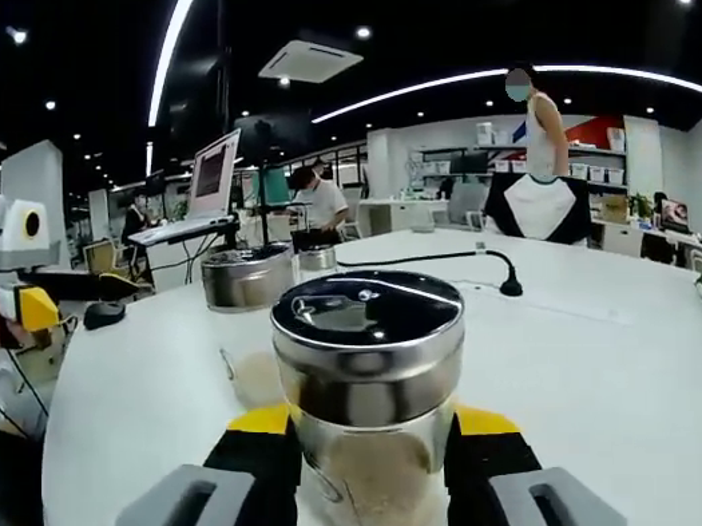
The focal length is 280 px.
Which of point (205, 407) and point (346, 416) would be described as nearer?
point (346, 416)

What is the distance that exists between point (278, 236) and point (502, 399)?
2.23 meters

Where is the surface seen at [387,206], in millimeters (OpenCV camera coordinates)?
(477, -759, 3728)

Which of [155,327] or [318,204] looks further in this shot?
[318,204]

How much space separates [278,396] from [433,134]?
6.05m

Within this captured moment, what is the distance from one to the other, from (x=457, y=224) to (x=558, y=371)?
3256 mm

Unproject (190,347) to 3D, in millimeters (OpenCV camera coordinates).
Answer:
(-193, 96, 286)

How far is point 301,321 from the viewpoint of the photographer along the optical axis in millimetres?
68

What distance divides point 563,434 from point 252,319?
0.690 feet

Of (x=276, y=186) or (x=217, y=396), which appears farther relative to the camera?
(x=276, y=186)

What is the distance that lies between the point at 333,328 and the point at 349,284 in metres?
0.03

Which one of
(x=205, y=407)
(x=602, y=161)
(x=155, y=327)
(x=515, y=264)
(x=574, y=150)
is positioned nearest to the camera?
(x=205, y=407)

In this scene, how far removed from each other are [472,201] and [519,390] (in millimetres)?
3386

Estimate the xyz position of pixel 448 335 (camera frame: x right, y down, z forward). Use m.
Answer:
(0.022, 0.016, 0.060)

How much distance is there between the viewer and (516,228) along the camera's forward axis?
996 millimetres

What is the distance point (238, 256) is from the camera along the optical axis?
0.505 ft

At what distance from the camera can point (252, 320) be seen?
0.448 feet

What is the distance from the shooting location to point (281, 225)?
2.26 meters

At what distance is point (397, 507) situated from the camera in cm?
6.9

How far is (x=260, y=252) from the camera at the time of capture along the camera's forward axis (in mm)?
159

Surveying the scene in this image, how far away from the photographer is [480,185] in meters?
3.13

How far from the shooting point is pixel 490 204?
1085 millimetres

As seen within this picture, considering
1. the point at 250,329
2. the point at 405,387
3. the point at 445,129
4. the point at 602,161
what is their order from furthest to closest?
the point at 445,129, the point at 602,161, the point at 250,329, the point at 405,387
